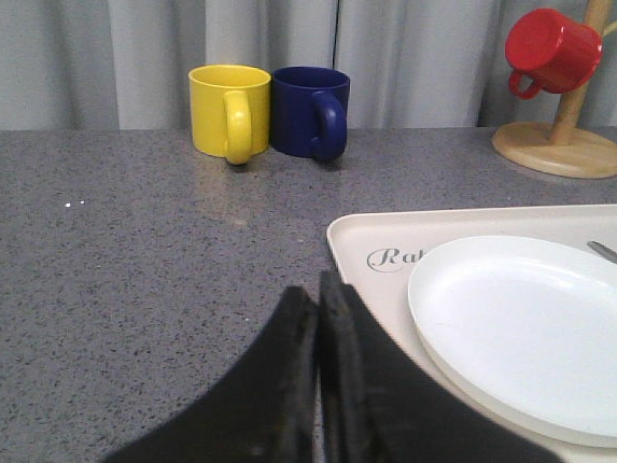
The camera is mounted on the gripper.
### What's the range from the camera to the point at (x=239, y=278)?
[A] 0.20 m [B] 0.05 m [C] 0.10 m [D] 0.39 m
D

### Determine the distance from the point at (x=573, y=136) to the point at (x=144, y=2).
[A] 0.35 m [B] 0.80 m [C] 0.53 m [D] 0.23 m
C

### I'd like the distance from the camera to the point at (x=573, y=136).
[A] 0.65 m [B] 1.18 m
A

### Give me the depth of the point at (x=324, y=240).
[A] 2.13 m [B] 0.44 m [C] 0.20 m [D] 0.97 m
B

### In this picture, how far from the camera is the point at (x=190, y=305)?
[A] 0.61 m [B] 0.37 m [C] 1.64 m [D] 1.00 m
B

### If I'm looking through this camera, how far away is the point at (x=289, y=428)?
[A] 0.12 m [B] 0.07 m
B

### Please tell me the depth of the point at (x=144, y=2) as seen from the camera.
[A] 0.57 m [B] 1.06 m [C] 0.30 m
A

